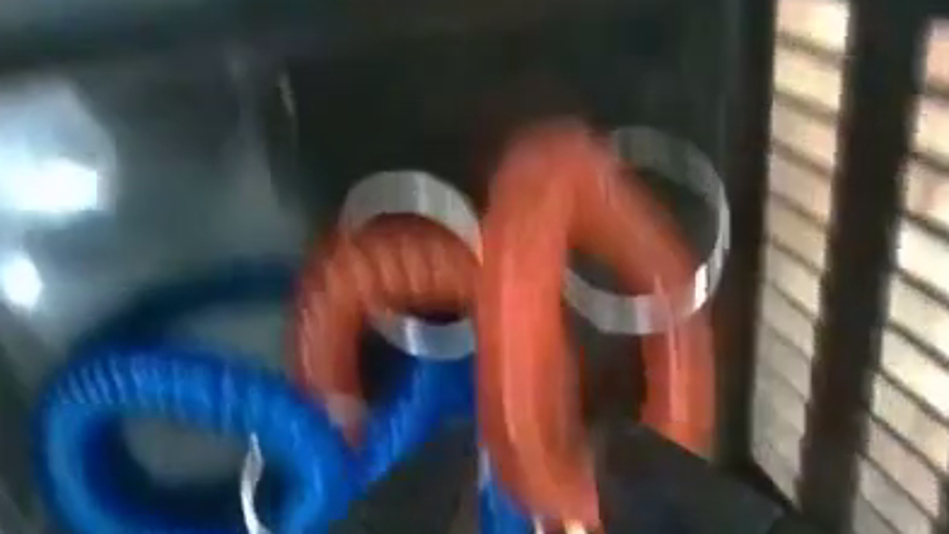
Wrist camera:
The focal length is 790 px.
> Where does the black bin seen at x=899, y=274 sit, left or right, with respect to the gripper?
Right.
